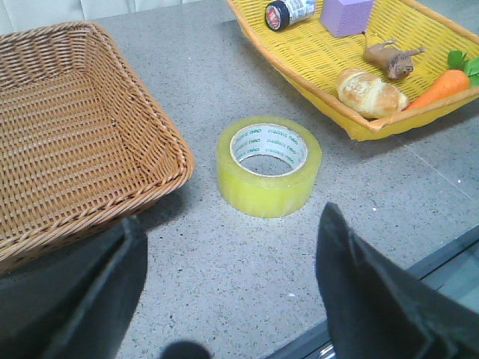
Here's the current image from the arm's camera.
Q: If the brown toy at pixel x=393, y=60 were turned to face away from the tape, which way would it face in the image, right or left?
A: right
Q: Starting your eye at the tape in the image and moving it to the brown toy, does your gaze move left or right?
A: right
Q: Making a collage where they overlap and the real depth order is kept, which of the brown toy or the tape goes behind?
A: the brown toy
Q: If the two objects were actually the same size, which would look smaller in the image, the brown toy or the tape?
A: the brown toy
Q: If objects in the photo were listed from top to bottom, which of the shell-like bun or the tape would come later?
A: the tape
